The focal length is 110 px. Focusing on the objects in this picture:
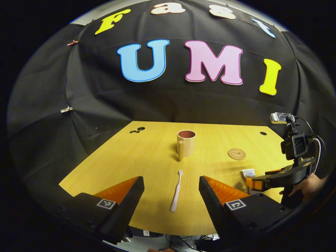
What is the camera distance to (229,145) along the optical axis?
0.470m

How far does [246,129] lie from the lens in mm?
617

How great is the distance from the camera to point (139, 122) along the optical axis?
0.800 m

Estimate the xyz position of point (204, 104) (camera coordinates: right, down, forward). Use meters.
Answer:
(0.224, -0.147, 0.653)

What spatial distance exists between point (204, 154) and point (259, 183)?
27.3 centimetres

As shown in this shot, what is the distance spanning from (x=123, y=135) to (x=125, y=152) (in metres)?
0.170

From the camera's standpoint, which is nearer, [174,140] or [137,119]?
[174,140]

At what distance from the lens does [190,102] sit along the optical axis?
0.661 m

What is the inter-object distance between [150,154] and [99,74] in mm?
693

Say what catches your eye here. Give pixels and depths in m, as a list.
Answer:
- yellow wooden table (145, 153): 0.454 m
- black cloth wall (173, 101): 0.677 m

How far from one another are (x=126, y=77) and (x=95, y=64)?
0.299 metres

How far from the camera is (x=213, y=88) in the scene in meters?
0.580

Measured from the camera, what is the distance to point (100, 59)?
530 millimetres

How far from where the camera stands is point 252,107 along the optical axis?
22.42 inches

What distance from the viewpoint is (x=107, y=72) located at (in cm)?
58.8

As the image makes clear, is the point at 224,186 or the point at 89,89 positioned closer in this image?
the point at 224,186

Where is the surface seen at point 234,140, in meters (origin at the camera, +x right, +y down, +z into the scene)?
(0.344, 0.085, 0.509)

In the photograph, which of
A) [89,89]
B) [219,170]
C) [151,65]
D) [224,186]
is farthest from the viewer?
[89,89]
